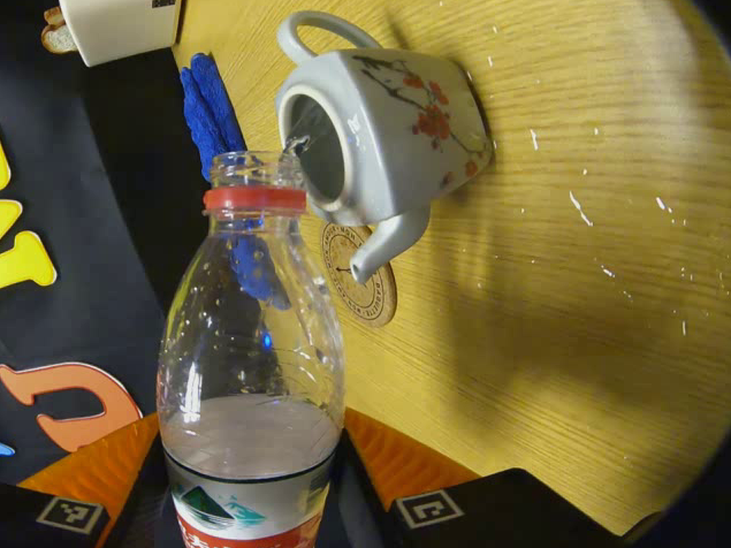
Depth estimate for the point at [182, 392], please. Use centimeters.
8 centimeters
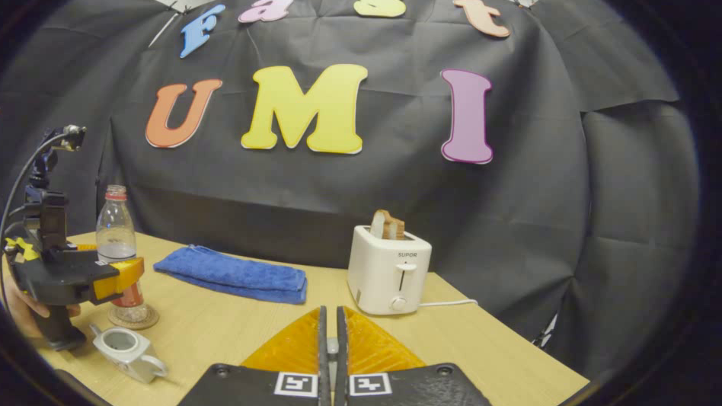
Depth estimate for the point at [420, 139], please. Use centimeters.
59 centimeters
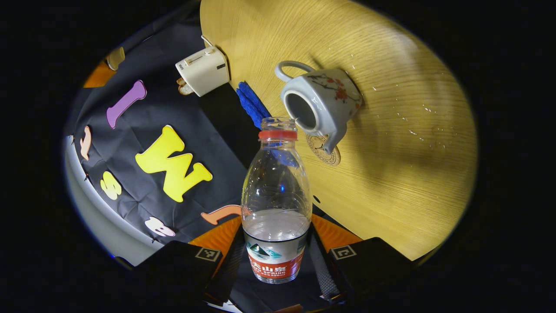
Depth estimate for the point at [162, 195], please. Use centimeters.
55 centimeters
